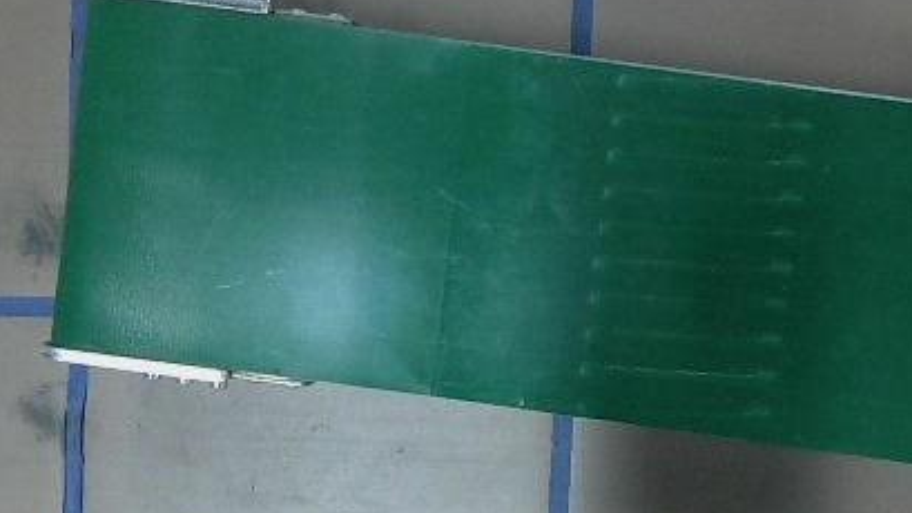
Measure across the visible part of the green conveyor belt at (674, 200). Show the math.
True size ≈ 14.5 cm
Endpoints: (645, 422), (692, 75)
Size in pixels = √((692 - 645)² + (422 - 75)²) = 350 px
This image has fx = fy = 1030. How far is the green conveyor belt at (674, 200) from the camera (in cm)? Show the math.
Depth = focal length · true size / size in pixels = 1030 · 14.5 / 350 = 42.7 cm
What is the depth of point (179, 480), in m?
0.51
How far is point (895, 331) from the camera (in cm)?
42.9
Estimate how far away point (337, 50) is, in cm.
42.6
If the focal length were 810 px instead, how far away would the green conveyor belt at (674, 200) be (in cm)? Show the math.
Depth = focal length · true size / size in pixels = 810 · 14.5 / 350 = 33.6 cm
